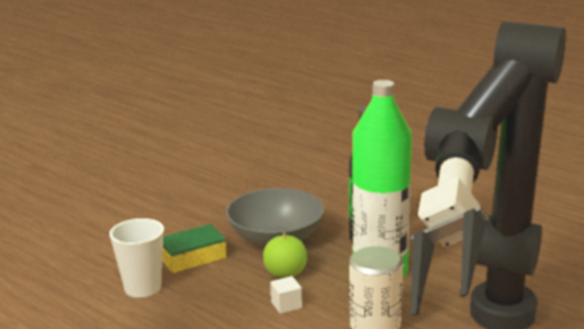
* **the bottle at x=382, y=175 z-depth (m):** 1.27
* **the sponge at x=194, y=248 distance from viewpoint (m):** 1.39
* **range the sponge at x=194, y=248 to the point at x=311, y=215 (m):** 0.22
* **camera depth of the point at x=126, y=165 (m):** 1.78
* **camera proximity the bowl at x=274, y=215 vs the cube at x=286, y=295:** cube
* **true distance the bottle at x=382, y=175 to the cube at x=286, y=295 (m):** 0.22
